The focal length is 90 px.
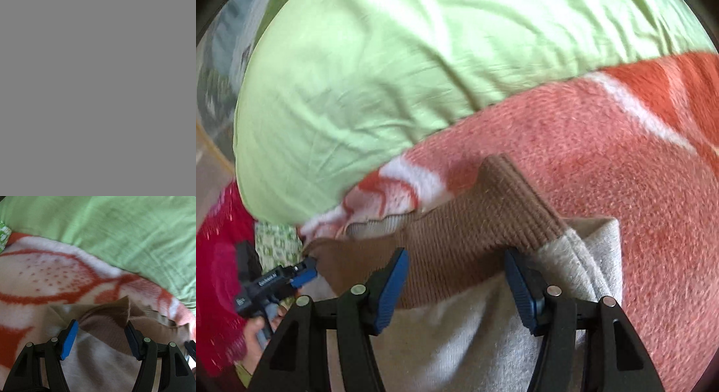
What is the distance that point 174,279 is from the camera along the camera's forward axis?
0.653 feet

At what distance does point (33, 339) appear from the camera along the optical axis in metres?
0.123

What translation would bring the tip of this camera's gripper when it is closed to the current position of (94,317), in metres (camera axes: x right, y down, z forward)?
(-0.010, -0.003, 0.011)

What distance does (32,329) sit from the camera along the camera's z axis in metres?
0.129

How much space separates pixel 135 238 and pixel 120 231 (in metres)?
0.032

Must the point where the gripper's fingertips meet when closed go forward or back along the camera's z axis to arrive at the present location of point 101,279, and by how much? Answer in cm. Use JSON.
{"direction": "forward", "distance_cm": 9.3}

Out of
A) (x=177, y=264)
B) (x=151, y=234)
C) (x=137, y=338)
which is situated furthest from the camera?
(x=177, y=264)

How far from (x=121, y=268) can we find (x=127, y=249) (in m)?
0.052

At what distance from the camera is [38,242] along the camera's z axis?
0.161m

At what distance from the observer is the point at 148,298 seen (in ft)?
0.787

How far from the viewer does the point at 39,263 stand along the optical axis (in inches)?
7.39

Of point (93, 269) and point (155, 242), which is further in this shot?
point (93, 269)

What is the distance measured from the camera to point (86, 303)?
0.182 metres

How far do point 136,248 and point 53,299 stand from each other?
0.639 ft

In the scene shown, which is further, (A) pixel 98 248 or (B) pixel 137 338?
(A) pixel 98 248

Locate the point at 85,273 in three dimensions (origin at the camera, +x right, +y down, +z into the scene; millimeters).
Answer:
(-30, -49, 216)

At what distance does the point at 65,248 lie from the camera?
0.179m

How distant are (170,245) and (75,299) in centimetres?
22.9

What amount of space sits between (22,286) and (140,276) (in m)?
0.284

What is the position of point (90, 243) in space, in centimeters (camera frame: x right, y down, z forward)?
(-1.6, -10.8, 17.6)

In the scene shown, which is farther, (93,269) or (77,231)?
(93,269)

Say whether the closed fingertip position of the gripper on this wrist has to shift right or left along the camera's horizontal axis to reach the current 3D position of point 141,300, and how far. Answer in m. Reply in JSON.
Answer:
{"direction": "right", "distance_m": 0.109}

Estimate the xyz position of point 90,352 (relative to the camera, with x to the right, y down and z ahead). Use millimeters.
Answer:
(-13, 92, 124)

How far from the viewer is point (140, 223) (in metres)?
0.118

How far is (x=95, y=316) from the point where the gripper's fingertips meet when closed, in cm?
1.5

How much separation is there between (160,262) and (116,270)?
0.110 meters

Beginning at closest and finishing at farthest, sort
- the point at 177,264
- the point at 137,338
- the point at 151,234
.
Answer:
the point at 137,338, the point at 151,234, the point at 177,264
